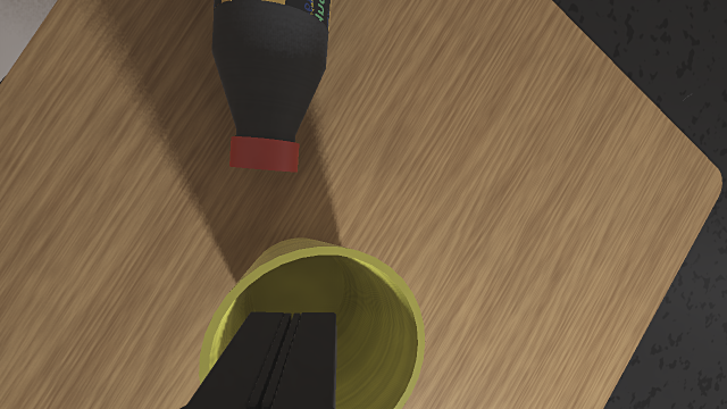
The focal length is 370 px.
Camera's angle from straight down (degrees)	17
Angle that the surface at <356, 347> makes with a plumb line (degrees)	9
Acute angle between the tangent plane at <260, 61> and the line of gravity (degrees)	67
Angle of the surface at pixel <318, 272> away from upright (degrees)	90
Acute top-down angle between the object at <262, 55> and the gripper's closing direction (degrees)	85
